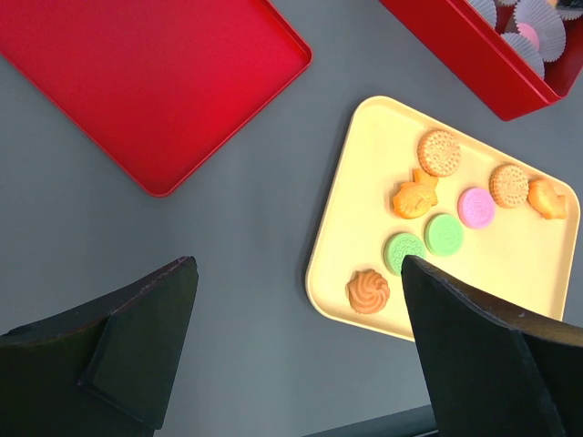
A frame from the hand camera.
<question>Which of the orange fish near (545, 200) or the round orange cookie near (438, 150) could be slid right, as the camera sees it, without getting any closer to the other?
Options: the orange fish | the round orange cookie</question>
<answer>the orange fish</answer>
<question>If the camera image were flipped horizontally, on which side of the orange swirl would the orange fish appear, left or right?
Options: left | right</question>
<answer>left</answer>
<question>If you had to point to where the red box near (448, 26) is, would you point right or left of centre?
Options: right | left</question>
<answer>right</answer>
